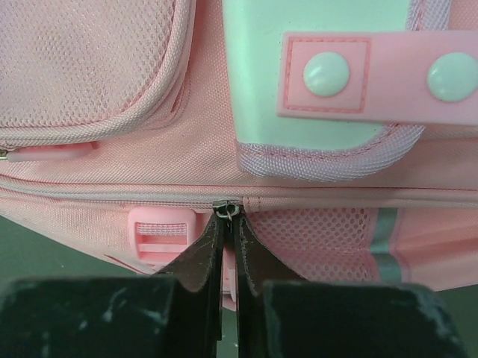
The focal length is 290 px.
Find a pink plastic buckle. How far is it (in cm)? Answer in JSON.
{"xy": [387, 89], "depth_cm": 8.2}
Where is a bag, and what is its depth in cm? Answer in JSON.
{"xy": [354, 203], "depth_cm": 12.2}
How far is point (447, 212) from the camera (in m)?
0.132
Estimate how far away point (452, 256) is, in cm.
13.5
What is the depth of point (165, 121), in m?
0.112
